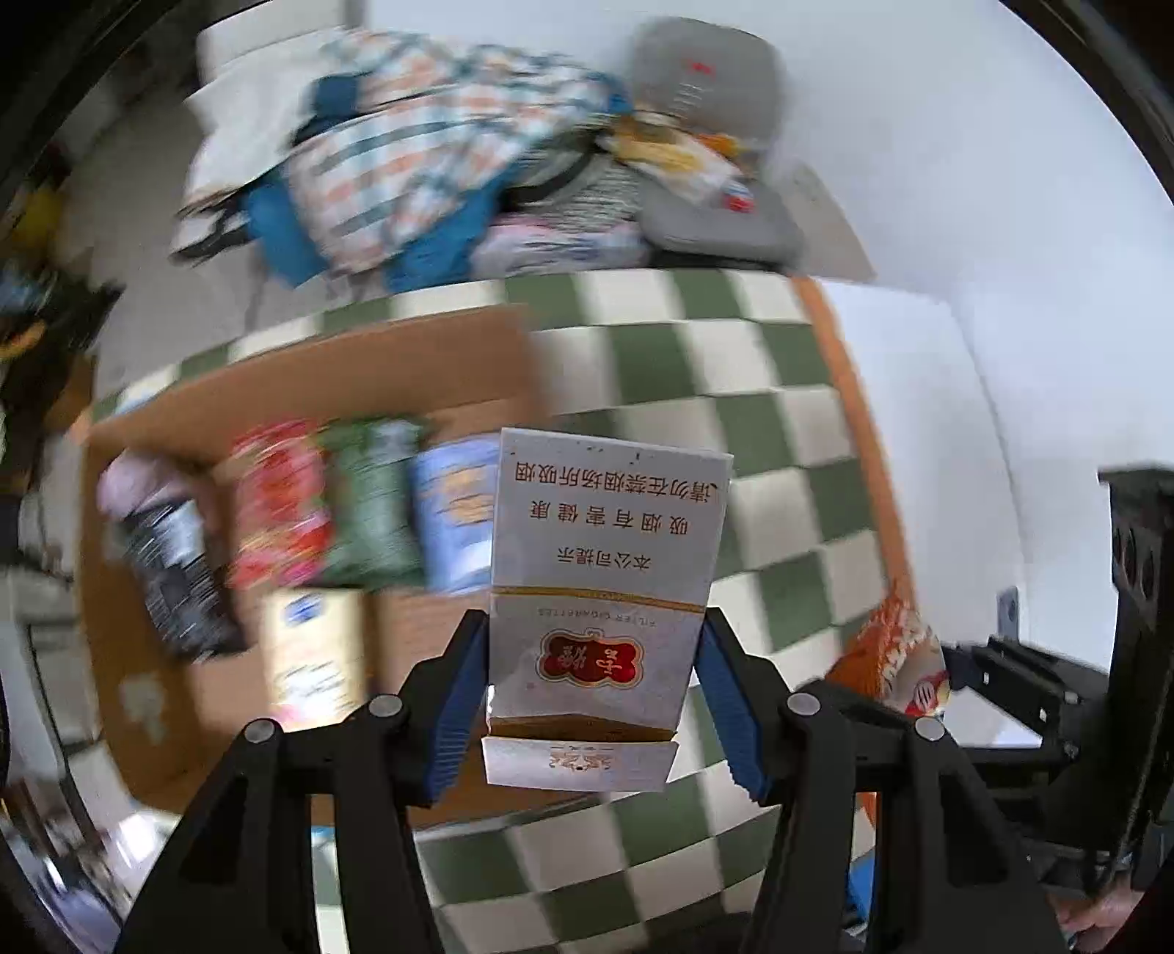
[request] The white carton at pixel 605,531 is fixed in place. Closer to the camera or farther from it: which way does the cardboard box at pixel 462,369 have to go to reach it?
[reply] closer
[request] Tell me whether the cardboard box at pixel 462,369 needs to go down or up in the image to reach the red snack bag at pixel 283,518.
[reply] down
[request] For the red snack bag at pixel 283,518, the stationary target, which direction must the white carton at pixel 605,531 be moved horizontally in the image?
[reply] left
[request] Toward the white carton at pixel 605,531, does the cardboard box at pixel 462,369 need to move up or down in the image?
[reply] down
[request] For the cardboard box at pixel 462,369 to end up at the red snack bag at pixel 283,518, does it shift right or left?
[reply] left
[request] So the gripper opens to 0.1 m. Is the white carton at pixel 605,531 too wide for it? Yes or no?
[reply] no
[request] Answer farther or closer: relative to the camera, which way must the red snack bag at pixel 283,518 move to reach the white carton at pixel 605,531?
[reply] closer
